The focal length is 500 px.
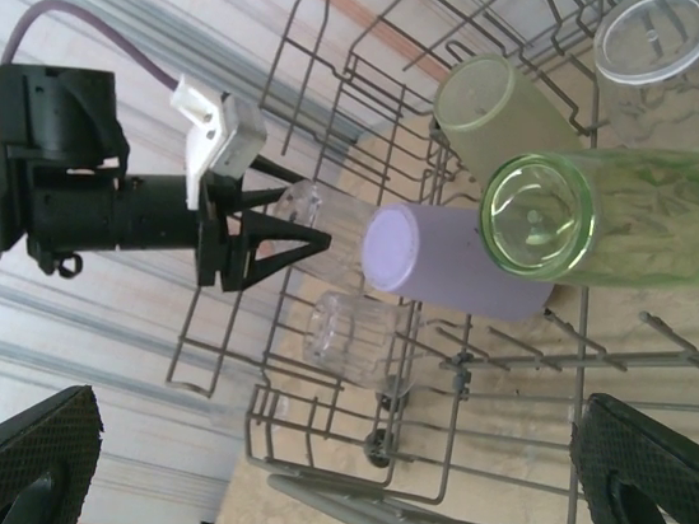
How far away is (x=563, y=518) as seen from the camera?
33.7 centimetres

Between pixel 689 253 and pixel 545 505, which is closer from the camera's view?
pixel 689 253

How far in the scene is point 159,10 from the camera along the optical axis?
0.77m

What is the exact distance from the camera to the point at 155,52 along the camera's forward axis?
2.659 feet

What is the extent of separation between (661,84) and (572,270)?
0.407 feet

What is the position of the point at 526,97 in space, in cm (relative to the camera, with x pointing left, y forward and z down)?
(-11.3, 32.0, -10.5)

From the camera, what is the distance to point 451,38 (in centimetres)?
62.9

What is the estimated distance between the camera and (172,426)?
0.82 meters

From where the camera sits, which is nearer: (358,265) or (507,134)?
(507,134)

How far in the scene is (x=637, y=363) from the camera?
31.2 centimetres

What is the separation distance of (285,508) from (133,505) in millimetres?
320

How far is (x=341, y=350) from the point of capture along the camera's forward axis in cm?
43.8

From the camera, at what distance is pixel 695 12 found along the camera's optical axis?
0.25m

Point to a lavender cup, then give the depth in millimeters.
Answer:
(438, 265), 323 millimeters

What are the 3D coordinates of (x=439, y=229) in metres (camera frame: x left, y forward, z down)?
(-0.058, 0.323, -0.021)

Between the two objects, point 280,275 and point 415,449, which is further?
point 280,275

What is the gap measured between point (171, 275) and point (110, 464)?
0.31 m

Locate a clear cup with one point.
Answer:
(317, 206)

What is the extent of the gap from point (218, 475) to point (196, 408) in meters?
0.12
